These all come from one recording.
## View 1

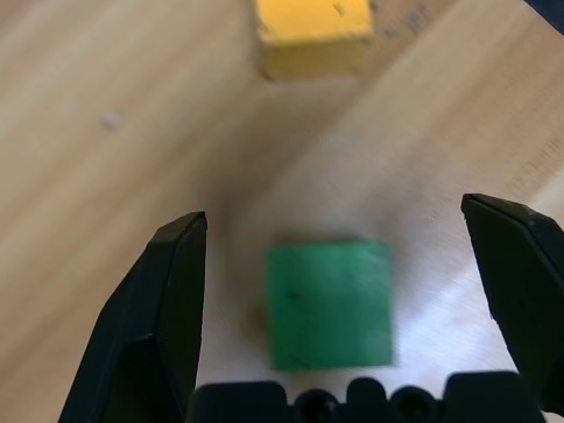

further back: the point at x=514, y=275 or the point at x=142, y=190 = point at x=142, y=190
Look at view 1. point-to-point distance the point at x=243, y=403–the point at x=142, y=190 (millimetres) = 145
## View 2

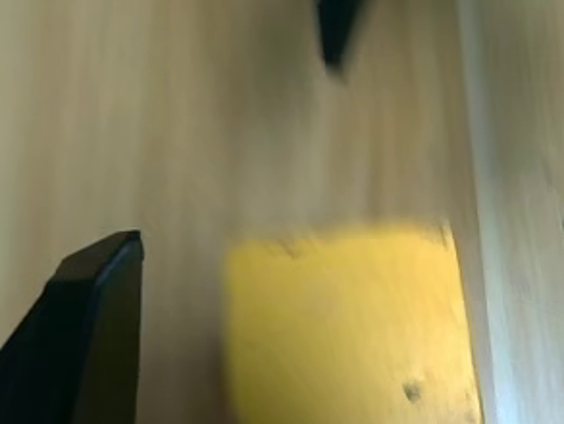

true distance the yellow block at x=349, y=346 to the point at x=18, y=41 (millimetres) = 186
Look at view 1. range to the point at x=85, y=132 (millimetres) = 197
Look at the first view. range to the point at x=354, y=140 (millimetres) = 192
